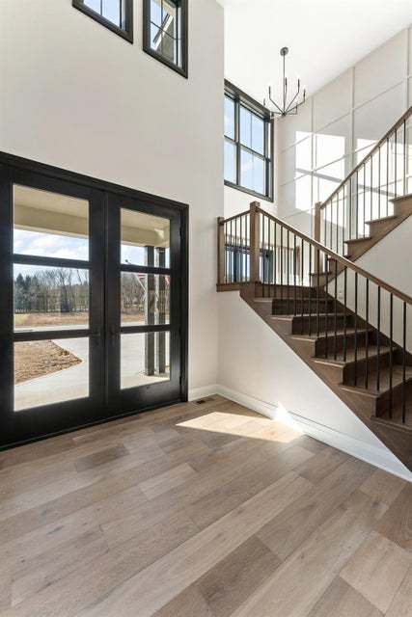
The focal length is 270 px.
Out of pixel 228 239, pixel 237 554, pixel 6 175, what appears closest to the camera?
pixel 237 554

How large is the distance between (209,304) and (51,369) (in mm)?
1933

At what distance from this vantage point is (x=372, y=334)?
3188mm

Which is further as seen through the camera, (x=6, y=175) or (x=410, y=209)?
(x=410, y=209)

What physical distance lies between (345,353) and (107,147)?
3.05 meters

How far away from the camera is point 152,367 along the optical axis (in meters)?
3.15

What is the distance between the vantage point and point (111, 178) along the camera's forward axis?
2.73m

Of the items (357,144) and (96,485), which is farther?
(357,144)

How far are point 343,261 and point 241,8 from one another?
175 inches

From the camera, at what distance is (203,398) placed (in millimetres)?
3441

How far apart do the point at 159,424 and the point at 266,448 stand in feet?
3.54

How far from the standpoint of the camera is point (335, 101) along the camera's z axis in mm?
5398

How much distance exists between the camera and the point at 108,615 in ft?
3.54

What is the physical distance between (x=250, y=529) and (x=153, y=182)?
318cm

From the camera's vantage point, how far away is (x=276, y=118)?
6441mm

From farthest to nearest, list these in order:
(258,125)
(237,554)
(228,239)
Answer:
(258,125) > (228,239) > (237,554)

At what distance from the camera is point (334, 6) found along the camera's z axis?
412cm

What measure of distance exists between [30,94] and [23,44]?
410 millimetres

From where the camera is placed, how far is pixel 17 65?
7.38ft

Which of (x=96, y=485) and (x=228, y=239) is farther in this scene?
(x=228, y=239)

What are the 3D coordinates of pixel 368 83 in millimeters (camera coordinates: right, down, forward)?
(2943, -4091, 4910)

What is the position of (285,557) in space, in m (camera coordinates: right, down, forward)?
(0.39, 1.24, 1.34)

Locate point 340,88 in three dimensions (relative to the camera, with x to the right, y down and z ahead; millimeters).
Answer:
(2635, -4331, 5312)
